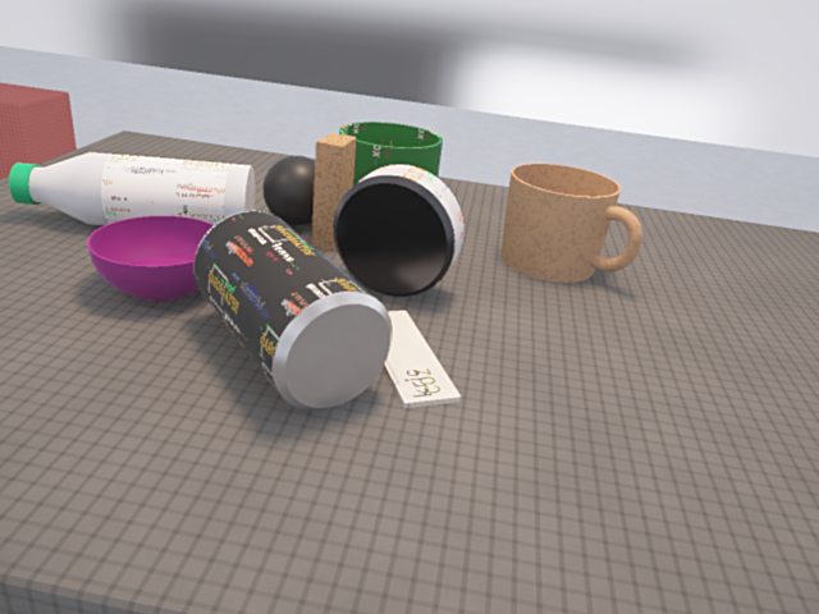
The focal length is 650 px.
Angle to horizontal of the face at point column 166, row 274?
83 deg.
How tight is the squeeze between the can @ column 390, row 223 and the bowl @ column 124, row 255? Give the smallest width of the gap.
7 cm.
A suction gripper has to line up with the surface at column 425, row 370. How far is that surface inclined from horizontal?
0 deg.
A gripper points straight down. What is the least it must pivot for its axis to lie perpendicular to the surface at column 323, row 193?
90 deg.
